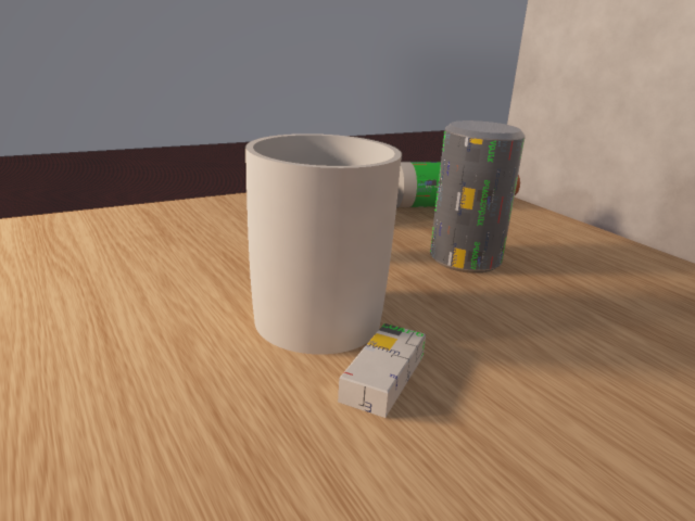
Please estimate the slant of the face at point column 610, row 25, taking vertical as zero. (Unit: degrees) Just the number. 0
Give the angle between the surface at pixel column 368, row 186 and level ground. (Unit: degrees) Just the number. 90
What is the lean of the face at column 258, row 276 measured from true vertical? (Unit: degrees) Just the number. 3
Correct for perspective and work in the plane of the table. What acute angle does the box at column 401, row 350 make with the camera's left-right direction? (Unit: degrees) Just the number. 65
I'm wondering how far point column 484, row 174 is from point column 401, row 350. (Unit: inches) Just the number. 7.3
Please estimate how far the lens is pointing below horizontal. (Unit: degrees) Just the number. 23
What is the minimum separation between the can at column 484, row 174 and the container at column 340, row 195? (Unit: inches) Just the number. 3.9
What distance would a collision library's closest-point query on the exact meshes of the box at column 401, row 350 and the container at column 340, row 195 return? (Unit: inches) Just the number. 0.3
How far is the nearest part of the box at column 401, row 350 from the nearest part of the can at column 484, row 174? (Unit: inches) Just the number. 5.6
